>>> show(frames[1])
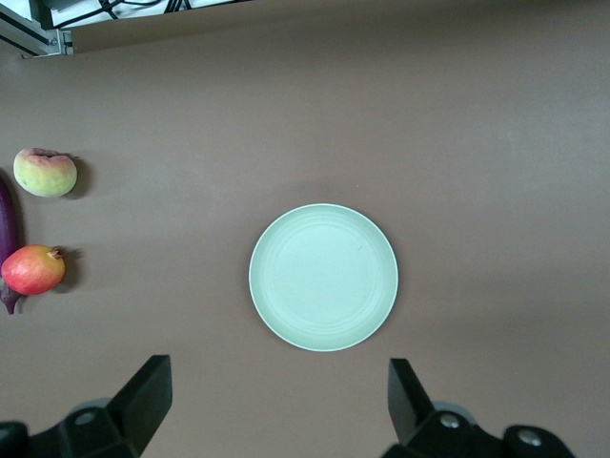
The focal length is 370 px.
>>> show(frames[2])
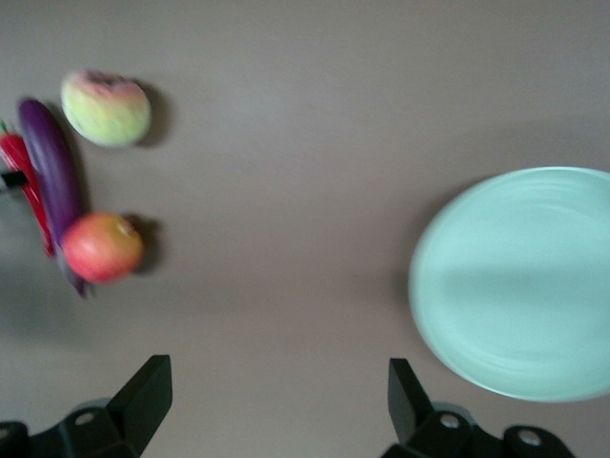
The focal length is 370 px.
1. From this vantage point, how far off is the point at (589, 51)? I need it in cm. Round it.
31 cm.
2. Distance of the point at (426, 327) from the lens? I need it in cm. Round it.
37 cm.
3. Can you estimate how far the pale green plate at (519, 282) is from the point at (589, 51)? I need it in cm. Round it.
21 cm.
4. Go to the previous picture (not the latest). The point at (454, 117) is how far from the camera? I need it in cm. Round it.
55 cm.
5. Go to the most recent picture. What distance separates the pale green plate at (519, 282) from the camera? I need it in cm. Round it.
35 cm.
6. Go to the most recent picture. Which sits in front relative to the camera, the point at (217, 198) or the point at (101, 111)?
The point at (101, 111).
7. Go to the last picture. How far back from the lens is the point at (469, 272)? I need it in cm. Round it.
36 cm.
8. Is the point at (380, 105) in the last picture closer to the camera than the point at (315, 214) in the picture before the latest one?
Yes.
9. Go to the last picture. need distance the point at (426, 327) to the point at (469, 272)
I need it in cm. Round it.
7 cm.
